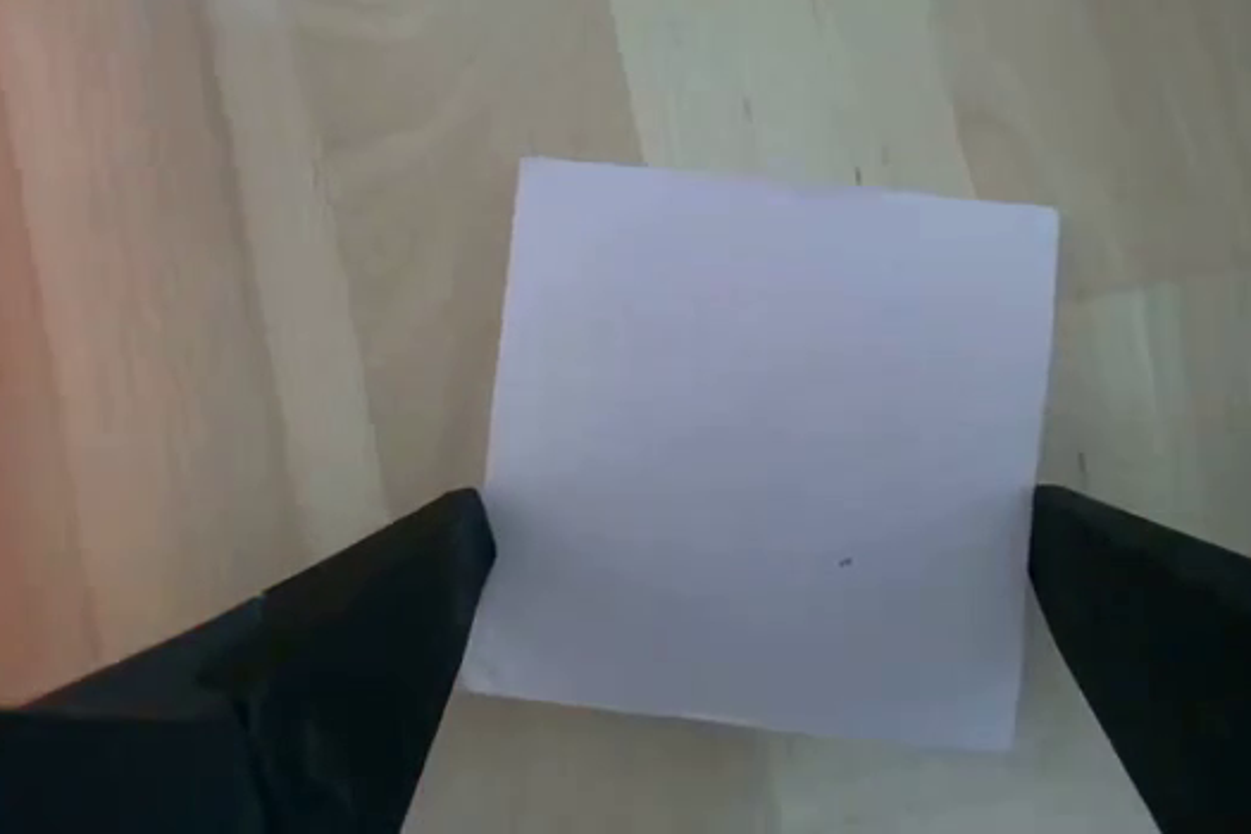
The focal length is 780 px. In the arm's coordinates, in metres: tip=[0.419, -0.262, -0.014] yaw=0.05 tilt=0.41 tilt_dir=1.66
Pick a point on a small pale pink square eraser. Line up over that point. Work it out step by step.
Small pale pink square eraser: at (778, 453)
Going straight down, the gripper lands at: (762, 538)
Gap right in the image ~ 0.002 m
Gap up in the image ~ 0.012 m
Image right, in the arm's axes = (cos(yaw), sin(yaw)) = (cos(0.05), sin(0.05)) = (0.999, 0.050)
Image up, in the arm's axes = (-sin(yaw), cos(yaw)) = (-0.050, 0.999)
Move = gap right * image right + gap up * image up = 0.002 * (0.999, 0.050) + 0.012 * (-0.050, 0.999) = (0.001, 0.012) m
Target = tip + move = (0.419, -0.262) + (0.001, 0.012) = (0.420, -0.250) m
Distance to move = sqrt(0.001**2 + 0.012**2) = 0.012 m
Lined up before moving (within 0.02 m)? 0.012 < 0.02, so yes
